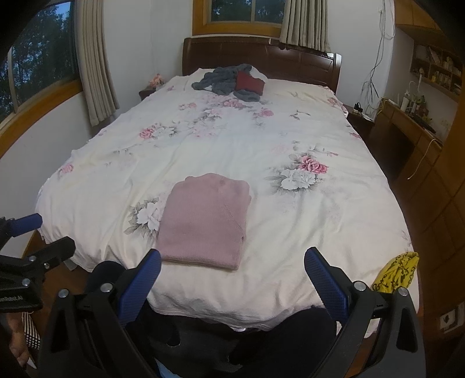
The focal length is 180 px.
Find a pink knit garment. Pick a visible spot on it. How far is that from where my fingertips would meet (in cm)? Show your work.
Where the fingertips would meet: pixel (234, 245), depth ~ 12.9 cm
Pink knit garment: pixel (205, 221), depth ~ 42.9 cm
Forward = object depth - fingertip depth = 42.9 - 12.9 = 30.0 cm
Right of the fingertips ~ -6.9 cm
Down from the fingertips ~ 2.3 cm
Distance = sqrt(forward**2 + right**2 + down**2) = sqrt(30.0**2 + (-6.9)**2 + 2.3**2) = 30.9 cm
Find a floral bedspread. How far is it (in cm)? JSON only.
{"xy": [291, 233], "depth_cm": 45.6}
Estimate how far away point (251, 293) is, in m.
0.364
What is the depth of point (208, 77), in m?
1.281
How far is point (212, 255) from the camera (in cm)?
38.9
